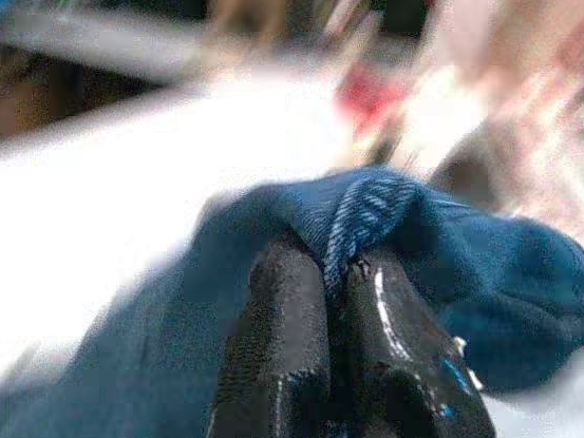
Pick the farther one: point (582, 435) or point (1, 222). -> point (1, 222)
If I'm looking through this camera, how far away is point (292, 287)? A rough figure will do. -> ~7 cm
Give me the difference in range between point (46, 202) and point (433, 322), the first being farther. A rough figure will do. -> ~37 cm
Estimate depth: point (289, 324). A rough figure will do. -> ~6 cm
Would point (131, 217) be more than 70 cm from the camera in this shot? -> nope
how far apart point (292, 287) and point (46, 202)
A rough figure will do. -> ~44 cm
Compute the norm of the vector from point (289, 324) to point (433, 322). A rough figure will do. -> ~2 cm
